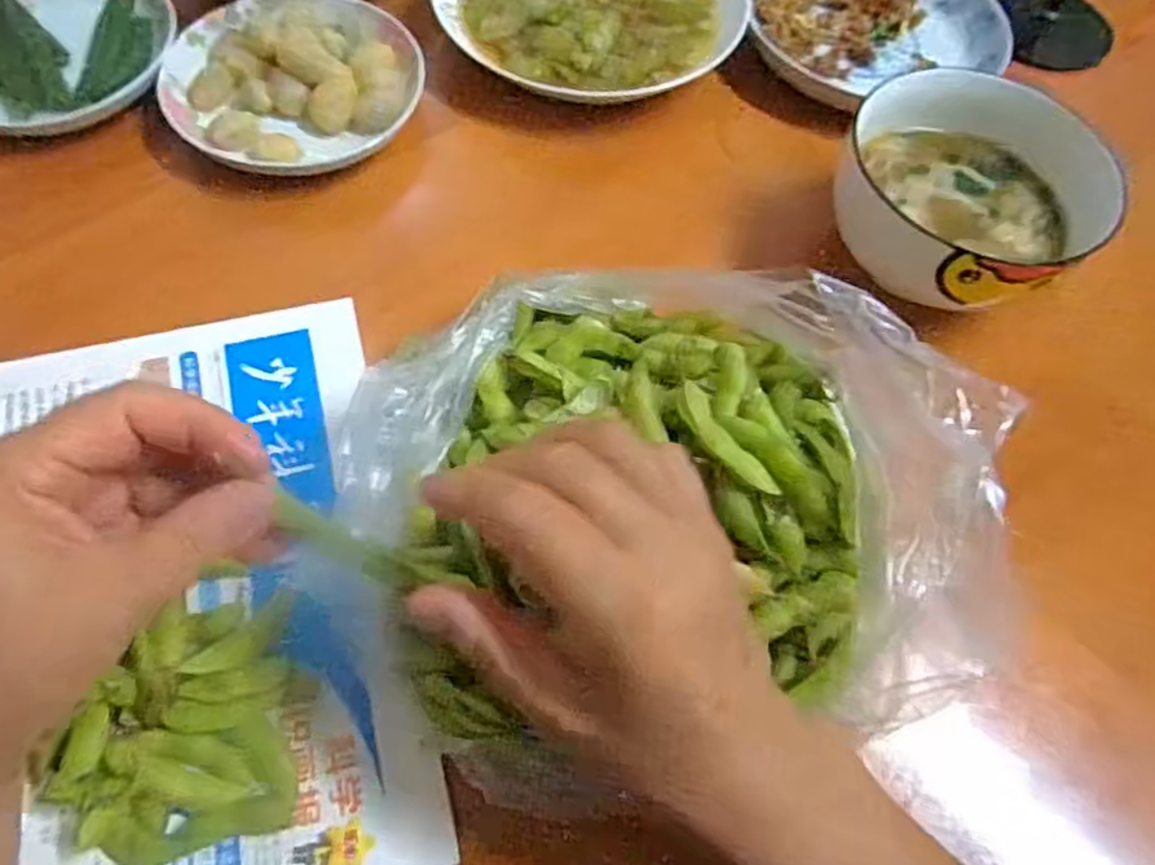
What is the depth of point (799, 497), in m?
0.278
